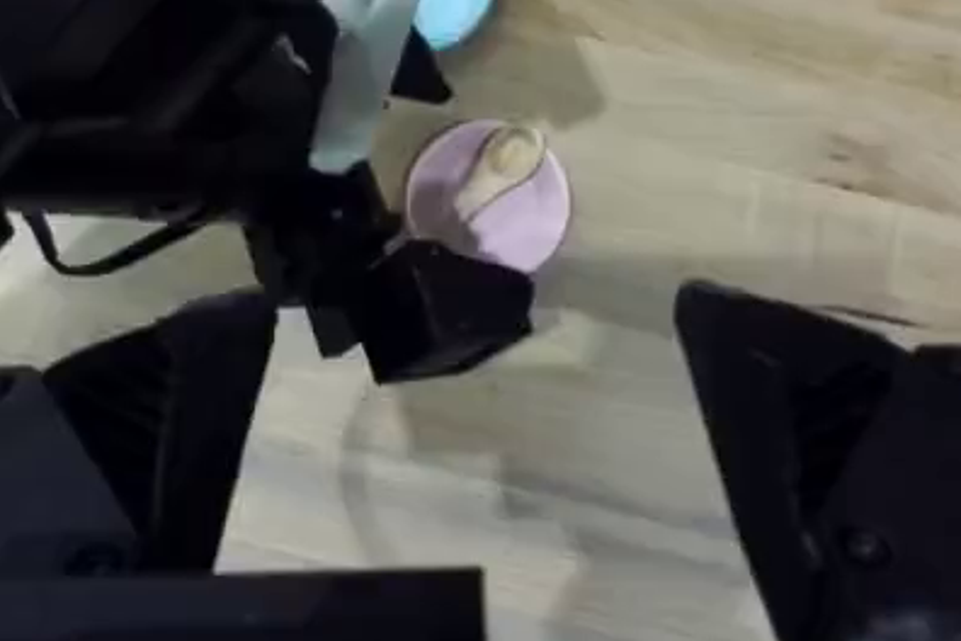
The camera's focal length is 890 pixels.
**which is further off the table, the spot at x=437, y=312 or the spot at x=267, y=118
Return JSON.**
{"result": "spot at x=267, y=118"}

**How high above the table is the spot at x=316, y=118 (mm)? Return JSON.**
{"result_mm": 175}

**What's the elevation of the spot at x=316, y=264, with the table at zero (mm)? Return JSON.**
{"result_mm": 136}

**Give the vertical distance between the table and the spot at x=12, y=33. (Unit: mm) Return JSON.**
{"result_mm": 262}

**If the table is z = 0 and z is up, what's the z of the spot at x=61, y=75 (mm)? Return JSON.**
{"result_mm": 256}

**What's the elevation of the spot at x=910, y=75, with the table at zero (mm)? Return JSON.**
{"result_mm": 0}

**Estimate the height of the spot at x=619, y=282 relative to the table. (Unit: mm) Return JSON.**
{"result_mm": 0}

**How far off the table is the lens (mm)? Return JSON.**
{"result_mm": 438}

